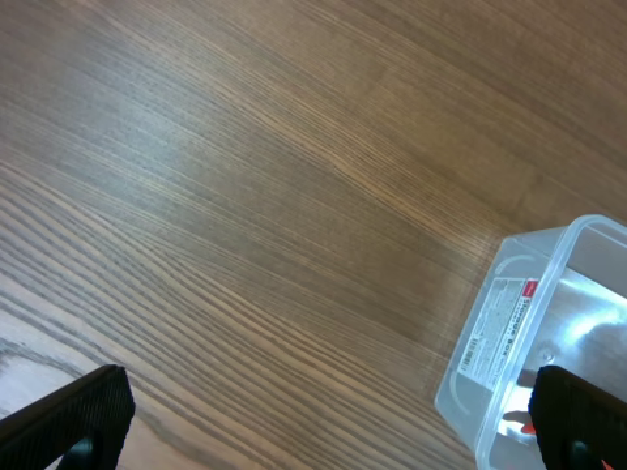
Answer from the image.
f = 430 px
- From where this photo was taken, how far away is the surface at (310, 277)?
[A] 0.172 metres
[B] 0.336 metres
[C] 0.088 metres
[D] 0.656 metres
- [B] 0.336 metres
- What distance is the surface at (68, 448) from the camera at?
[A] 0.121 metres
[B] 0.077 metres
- [B] 0.077 metres
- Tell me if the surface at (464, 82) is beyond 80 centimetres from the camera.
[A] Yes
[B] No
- [B] No
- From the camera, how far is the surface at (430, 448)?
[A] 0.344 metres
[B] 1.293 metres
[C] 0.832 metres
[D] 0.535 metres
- [A] 0.344 metres
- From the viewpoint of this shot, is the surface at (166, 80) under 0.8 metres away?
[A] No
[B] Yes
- [B] Yes
